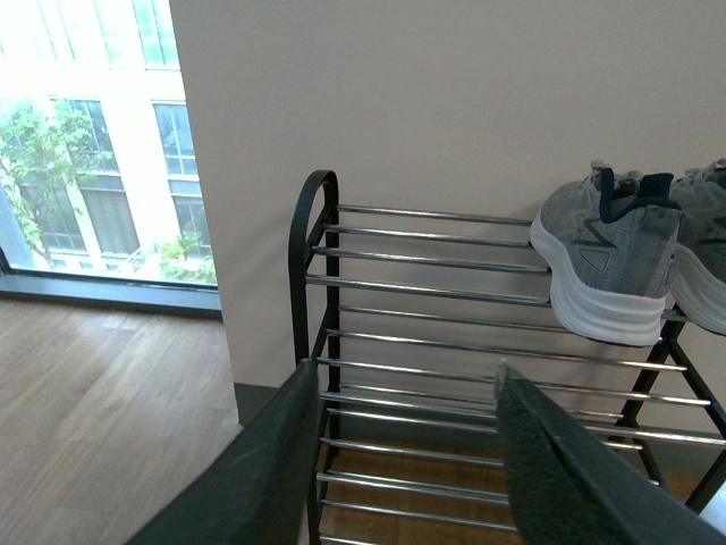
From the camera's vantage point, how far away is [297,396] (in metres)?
0.084

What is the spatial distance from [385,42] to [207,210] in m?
0.322

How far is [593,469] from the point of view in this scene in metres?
0.067

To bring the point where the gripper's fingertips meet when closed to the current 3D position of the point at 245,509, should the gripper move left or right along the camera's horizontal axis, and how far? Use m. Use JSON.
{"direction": "left", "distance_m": 0.024}

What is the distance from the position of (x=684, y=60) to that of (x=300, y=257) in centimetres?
45.6

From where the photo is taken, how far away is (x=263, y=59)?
1.712 ft

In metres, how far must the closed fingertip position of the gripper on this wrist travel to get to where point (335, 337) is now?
0.565

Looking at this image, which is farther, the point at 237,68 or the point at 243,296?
the point at 243,296

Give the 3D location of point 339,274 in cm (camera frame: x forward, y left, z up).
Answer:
(64.5, 3.2, 0.6)

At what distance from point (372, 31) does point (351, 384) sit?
1.626 ft

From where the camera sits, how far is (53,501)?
0.796 metres

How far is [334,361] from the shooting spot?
0.562 m

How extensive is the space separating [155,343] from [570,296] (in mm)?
1108

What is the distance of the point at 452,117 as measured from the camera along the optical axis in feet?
1.737

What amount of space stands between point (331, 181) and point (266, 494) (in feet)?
1.625

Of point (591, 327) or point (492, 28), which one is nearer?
point (591, 327)

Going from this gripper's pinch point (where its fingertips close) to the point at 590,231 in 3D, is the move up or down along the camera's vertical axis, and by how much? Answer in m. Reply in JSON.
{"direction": "up", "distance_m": 0.059}

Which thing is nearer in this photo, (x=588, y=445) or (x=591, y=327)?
(x=588, y=445)

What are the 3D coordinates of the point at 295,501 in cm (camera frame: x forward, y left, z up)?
(8.1, 1.2, -4.0)

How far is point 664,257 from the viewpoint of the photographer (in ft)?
1.024

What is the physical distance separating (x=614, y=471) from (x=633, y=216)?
302mm

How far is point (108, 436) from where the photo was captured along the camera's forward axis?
92.7 cm

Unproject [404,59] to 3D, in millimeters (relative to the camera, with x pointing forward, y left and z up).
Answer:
(504, -47, 245)

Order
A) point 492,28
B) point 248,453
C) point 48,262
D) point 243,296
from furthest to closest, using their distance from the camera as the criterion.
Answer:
point 48,262 → point 243,296 → point 492,28 → point 248,453

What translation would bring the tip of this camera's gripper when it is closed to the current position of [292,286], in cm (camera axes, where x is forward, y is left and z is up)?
(33.3, 7.6, 1.4)

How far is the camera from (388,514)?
2.462 feet

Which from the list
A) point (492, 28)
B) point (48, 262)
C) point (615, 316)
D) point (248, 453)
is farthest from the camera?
point (48, 262)
